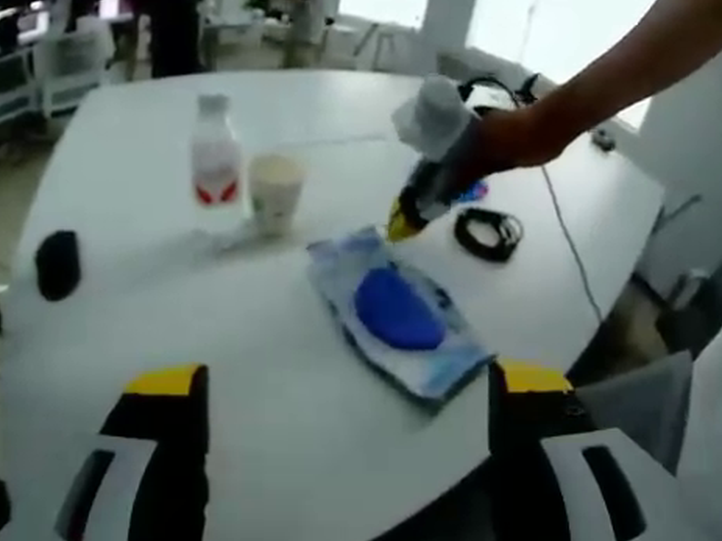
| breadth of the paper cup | 0.053m |
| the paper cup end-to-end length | 0.097m |
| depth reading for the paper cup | 0.355m |
